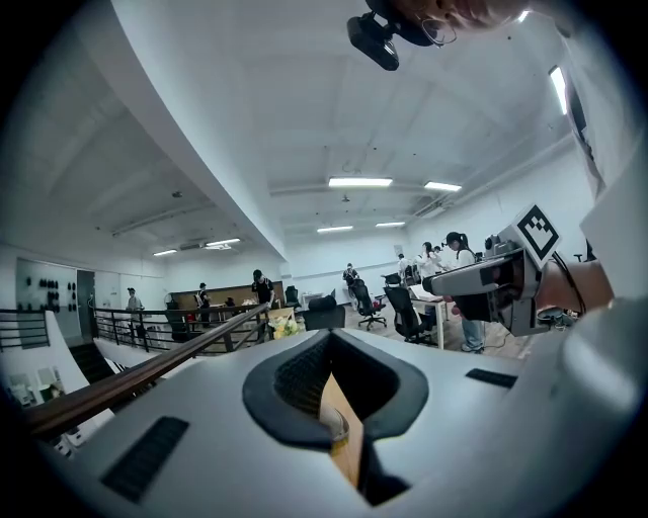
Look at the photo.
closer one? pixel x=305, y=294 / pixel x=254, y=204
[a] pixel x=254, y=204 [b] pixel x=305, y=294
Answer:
a
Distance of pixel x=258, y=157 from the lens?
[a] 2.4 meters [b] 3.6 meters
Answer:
a
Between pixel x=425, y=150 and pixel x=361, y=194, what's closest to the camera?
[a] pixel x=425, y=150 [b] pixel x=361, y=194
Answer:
a
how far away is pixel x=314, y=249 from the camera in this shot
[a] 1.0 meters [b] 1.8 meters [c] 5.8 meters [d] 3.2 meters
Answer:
c
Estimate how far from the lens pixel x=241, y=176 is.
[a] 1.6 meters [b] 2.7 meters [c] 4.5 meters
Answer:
a
